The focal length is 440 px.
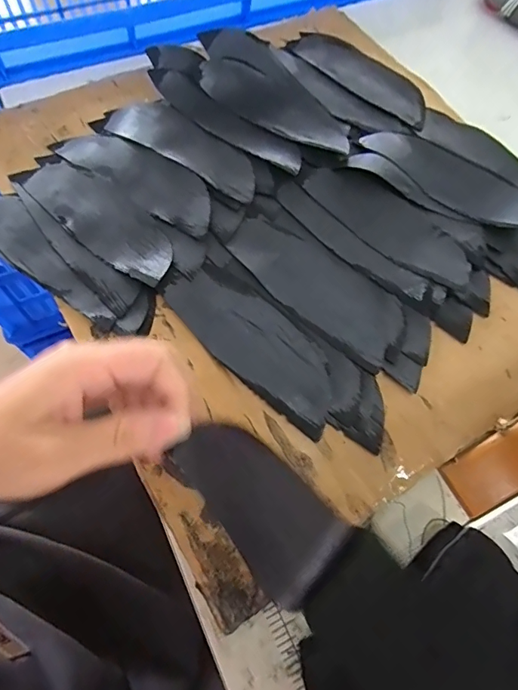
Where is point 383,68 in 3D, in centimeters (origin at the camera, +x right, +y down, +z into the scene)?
(11.1, -24.8, 39.8)

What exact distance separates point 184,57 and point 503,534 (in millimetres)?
398

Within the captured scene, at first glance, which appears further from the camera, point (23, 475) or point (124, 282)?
point (124, 282)

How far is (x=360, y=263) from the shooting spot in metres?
0.300

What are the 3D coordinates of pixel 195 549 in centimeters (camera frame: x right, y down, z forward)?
(-3.2, 10.4, 22.6)

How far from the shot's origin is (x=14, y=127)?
0.336 meters

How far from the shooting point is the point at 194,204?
0.308 meters

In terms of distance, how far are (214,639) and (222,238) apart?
23.2 cm

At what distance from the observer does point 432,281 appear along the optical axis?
28.7 cm

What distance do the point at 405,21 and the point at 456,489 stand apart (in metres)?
0.456

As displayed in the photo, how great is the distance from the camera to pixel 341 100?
367mm

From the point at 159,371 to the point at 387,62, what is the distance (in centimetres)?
37.4

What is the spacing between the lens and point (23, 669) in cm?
28.9

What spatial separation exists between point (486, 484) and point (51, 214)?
1.052 ft

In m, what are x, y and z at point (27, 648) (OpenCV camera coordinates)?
(-0.160, 0.209, 0.306)

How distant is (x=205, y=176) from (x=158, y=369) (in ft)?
0.567

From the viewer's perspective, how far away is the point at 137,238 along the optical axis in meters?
0.296

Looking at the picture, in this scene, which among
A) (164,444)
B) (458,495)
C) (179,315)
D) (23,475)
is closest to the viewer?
(23,475)

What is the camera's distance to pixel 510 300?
0.295 meters

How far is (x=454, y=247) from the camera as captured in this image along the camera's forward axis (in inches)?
11.93

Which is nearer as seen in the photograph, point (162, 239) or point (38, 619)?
point (162, 239)

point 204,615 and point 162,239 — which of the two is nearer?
point 204,615

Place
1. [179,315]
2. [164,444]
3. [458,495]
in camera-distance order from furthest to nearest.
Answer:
[179,315] → [458,495] → [164,444]
